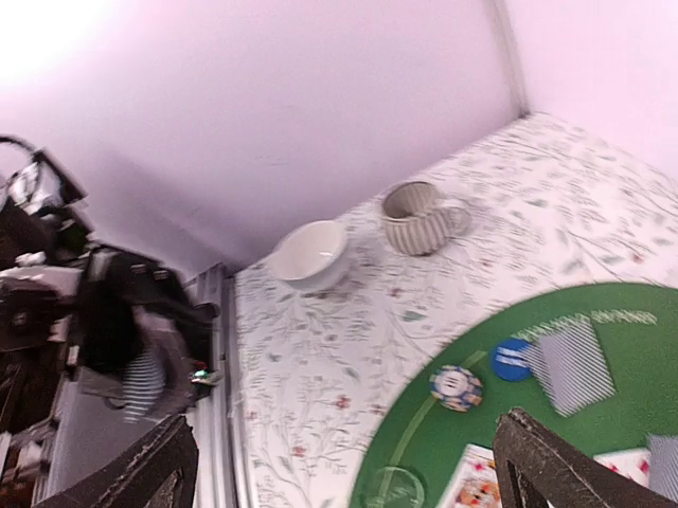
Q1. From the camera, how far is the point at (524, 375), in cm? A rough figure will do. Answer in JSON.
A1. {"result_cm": 32}

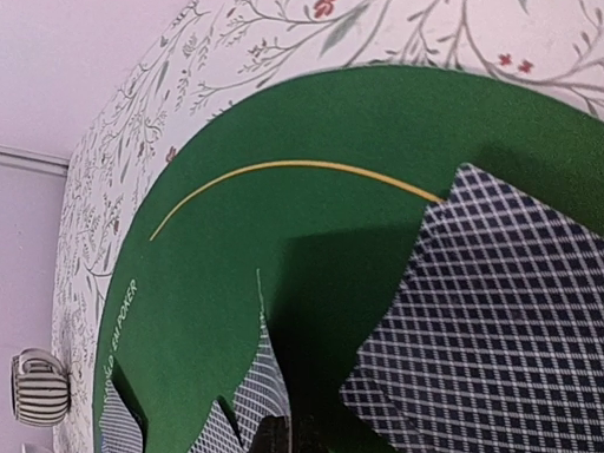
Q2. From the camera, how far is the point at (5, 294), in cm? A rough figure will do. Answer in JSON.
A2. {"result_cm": 58}

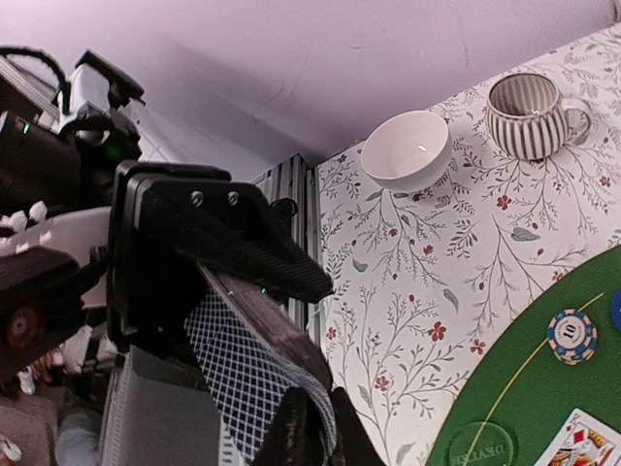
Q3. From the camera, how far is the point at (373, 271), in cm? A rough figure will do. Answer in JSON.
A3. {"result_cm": 39}

